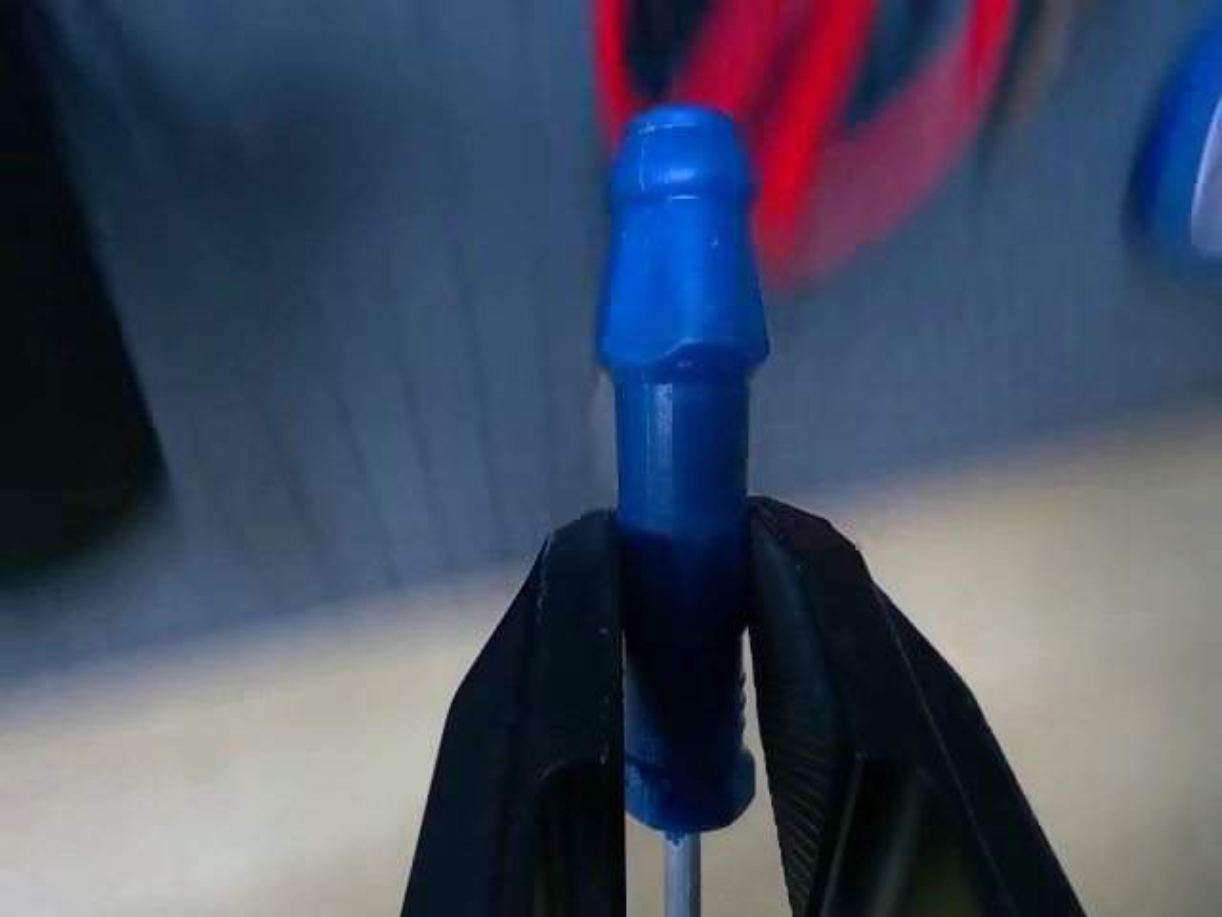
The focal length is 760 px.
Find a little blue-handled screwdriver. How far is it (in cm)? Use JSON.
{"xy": [680, 499], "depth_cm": 8.8}
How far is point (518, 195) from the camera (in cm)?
23.1
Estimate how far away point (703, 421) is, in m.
0.087
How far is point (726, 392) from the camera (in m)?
0.088
